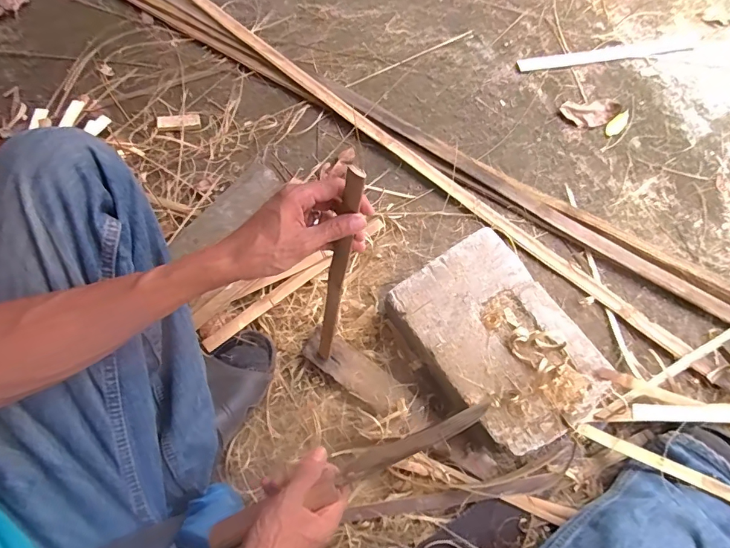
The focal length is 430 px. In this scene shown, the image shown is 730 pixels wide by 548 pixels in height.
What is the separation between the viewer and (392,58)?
85.2 centimetres

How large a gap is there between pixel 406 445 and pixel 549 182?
561mm

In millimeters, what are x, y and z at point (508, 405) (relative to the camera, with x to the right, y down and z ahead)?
(189, 173, 577)

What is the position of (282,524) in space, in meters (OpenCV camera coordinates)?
(-0.075, 0.225, 0.397)

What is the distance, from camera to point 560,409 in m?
0.573

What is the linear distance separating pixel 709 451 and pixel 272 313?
0.648 m

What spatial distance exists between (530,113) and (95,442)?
33.21 inches

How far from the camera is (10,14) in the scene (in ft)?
2.645

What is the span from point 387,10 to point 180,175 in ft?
1.804

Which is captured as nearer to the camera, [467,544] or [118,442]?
[118,442]

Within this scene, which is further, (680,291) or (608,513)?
(680,291)

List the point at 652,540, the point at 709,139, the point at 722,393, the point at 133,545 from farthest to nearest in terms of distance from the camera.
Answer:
1. the point at 709,139
2. the point at 722,393
3. the point at 652,540
4. the point at 133,545

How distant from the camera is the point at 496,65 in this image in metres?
0.854

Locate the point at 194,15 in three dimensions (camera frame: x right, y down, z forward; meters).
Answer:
(-0.337, -0.513, 0.827)

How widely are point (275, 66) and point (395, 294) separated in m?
0.511

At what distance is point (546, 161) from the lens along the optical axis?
0.801m

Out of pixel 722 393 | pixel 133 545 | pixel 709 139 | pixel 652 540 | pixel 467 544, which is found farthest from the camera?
pixel 709 139

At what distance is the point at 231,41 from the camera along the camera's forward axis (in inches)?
31.93

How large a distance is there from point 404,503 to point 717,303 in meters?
0.601

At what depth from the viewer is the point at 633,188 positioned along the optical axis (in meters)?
0.795

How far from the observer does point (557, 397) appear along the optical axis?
1.892 ft

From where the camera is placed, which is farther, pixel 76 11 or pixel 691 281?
pixel 76 11

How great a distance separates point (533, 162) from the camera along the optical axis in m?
0.798
